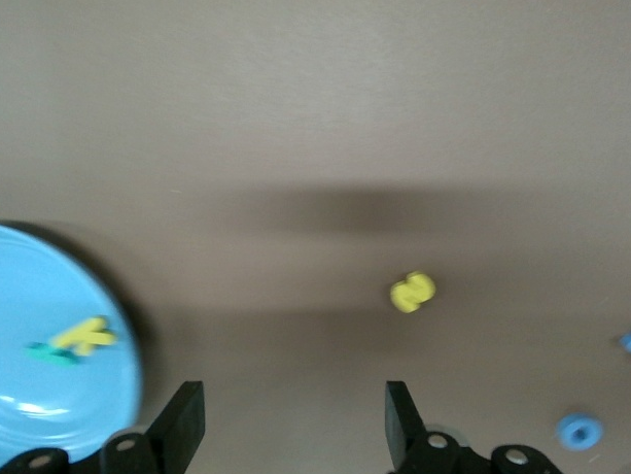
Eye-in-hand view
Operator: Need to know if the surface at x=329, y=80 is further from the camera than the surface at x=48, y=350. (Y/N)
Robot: N
